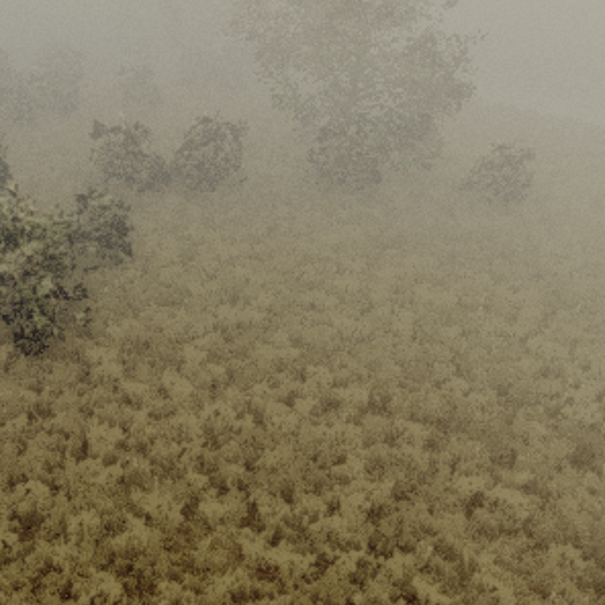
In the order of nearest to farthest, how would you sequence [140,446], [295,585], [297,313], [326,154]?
1. [295,585]
2. [140,446]
3. [297,313]
4. [326,154]

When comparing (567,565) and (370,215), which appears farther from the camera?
(370,215)

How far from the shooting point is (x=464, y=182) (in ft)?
91.9

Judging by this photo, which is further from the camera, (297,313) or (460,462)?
(297,313)

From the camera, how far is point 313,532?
32.5ft

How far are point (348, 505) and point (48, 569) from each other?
4359 millimetres

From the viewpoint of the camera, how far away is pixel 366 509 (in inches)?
425

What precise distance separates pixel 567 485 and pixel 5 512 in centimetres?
897

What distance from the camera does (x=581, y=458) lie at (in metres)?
12.8

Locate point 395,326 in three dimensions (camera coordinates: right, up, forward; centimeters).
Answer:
(206, -51, 1631)

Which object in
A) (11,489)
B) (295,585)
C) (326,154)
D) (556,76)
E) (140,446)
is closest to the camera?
(295,585)

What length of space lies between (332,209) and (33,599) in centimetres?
1765

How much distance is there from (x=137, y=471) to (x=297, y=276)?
30.6 ft

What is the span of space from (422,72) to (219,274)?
1434 cm

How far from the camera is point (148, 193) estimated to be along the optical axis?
2359 cm

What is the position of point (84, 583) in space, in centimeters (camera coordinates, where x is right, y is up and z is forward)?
(-286, -365, 833)

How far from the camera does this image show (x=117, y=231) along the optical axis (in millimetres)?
17800

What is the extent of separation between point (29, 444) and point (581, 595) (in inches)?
328

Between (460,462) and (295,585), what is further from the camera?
(460,462)

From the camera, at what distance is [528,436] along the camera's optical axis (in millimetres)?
13193

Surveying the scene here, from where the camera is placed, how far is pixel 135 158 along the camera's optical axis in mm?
23564

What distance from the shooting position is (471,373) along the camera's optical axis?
14934mm
